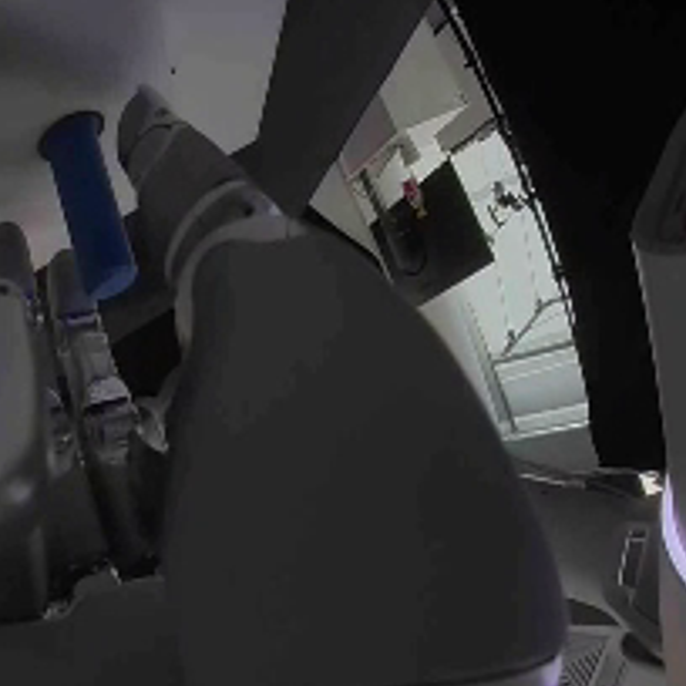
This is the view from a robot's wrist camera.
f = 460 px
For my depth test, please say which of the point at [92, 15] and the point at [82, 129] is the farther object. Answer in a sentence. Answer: Of the pair the point at [92, 15] and the point at [82, 129], the one farther out is the point at [82, 129].
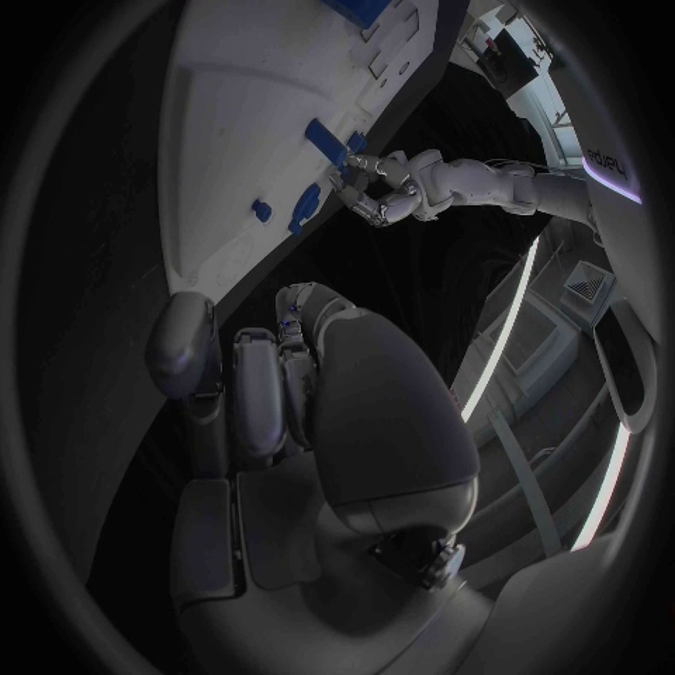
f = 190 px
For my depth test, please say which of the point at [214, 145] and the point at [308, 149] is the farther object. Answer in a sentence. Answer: Of the pair the point at [214, 145] and the point at [308, 149], the one farther out is the point at [308, 149].
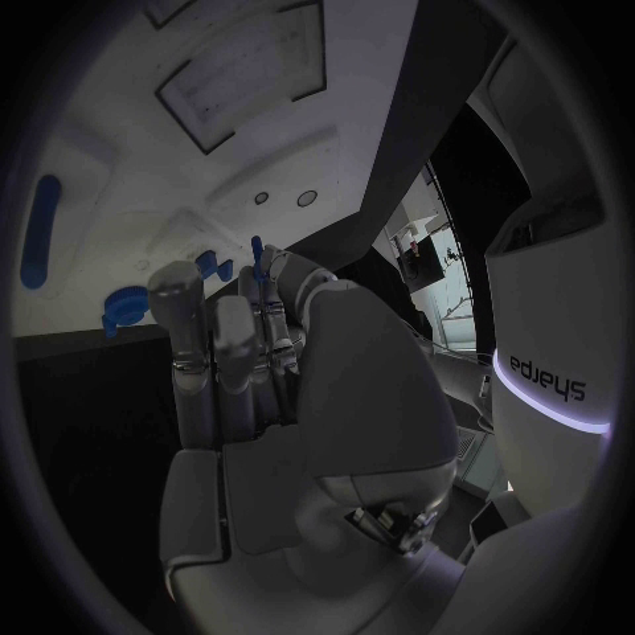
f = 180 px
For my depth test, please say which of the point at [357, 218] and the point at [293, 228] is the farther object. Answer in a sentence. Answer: Of the pair the point at [357, 218] and the point at [293, 228], the one farther out is the point at [357, 218].
